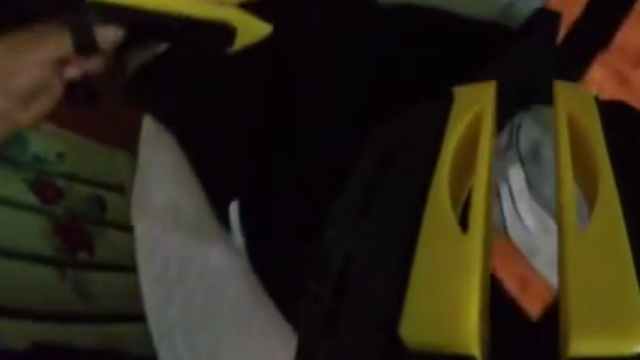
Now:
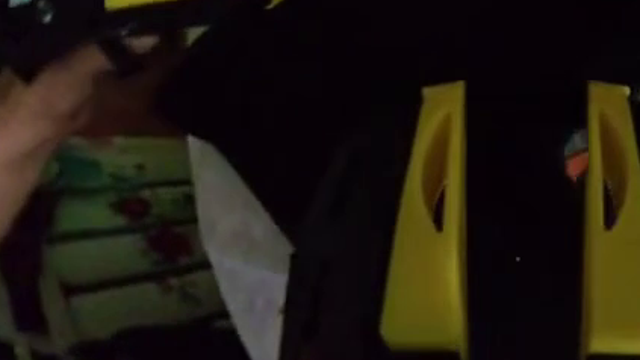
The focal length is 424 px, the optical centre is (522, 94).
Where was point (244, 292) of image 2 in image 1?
[160, 261]
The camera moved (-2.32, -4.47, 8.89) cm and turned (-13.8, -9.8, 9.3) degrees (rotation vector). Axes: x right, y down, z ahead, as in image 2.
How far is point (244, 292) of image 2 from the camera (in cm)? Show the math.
Match in image 1: (160, 261)
Lens distortion: too large to triangulate
Estimated depth ≈ 29.4 cm
